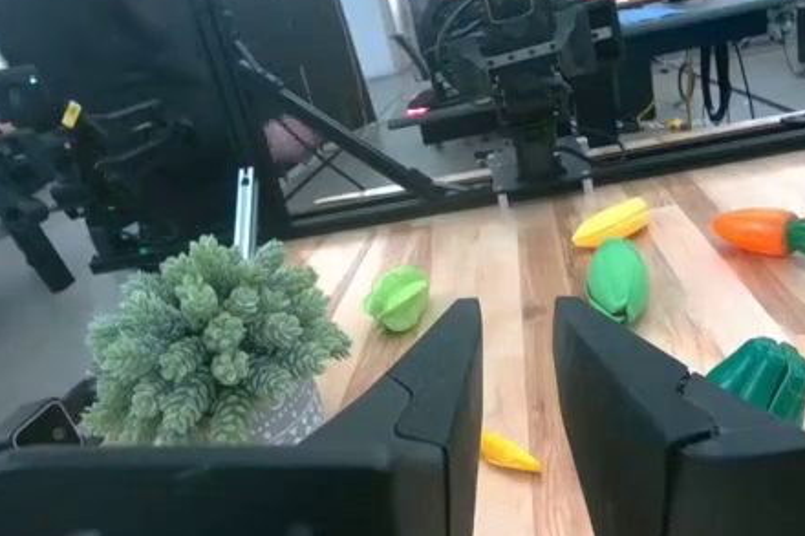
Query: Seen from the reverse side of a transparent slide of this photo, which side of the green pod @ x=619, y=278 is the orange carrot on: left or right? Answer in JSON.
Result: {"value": "left"}
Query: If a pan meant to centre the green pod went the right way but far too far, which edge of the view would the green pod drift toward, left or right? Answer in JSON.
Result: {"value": "left"}
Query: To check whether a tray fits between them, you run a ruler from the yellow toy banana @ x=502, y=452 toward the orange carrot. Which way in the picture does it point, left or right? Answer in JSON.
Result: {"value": "right"}
